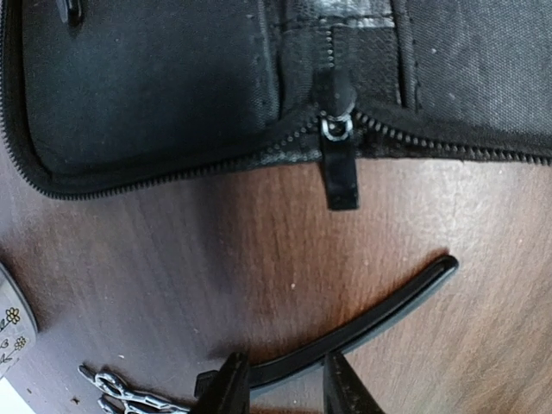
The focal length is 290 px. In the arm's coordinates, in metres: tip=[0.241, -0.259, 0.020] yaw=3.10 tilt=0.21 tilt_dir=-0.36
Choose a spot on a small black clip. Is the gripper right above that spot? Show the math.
Small black clip: pixel (65, 10)
Spot straight below the gripper: (292, 342)
Error right in the picture ≈ -0.067 m
Error up in the picture ≈ 0.122 m
Picture right, in the arm's axes = (cos(yaw), sin(yaw)) = (cos(3.10), sin(3.10)) = (-0.999, 0.042)
Picture up, in the arm's axes = (-sin(yaw), cos(yaw)) = (-0.042, -0.999)
Move = error right × picture right + error up × picture up = -0.067 × (-0.999, 0.042) + 0.122 × (-0.042, -0.999) = (0.062, -0.125) m
Target = tip + move = (0.241, -0.259) + (0.062, -0.125) = (0.303, -0.384) m
Length of the move = √(0.062² + (-0.125)²) = 0.140 m
Lined up (within 0.02 m)? 0.140 ≥ 0.02, so no
